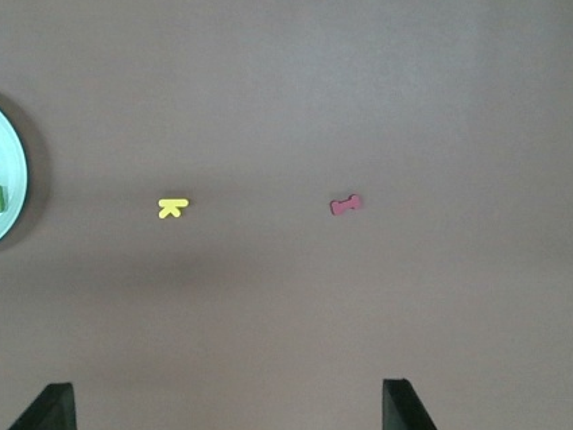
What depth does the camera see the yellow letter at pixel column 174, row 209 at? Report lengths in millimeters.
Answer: Roughly 587 millimeters from the viewpoint.
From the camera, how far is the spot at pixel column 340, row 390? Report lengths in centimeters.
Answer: Looks like 64.7 centimeters.
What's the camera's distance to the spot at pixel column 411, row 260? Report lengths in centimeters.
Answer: 61.9 centimeters from the camera.
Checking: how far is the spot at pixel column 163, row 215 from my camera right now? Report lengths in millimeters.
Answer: Approximately 589 millimeters.
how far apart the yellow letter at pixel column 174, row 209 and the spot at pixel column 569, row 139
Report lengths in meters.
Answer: Approximately 0.456 meters.
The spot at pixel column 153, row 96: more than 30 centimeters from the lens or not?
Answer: Yep
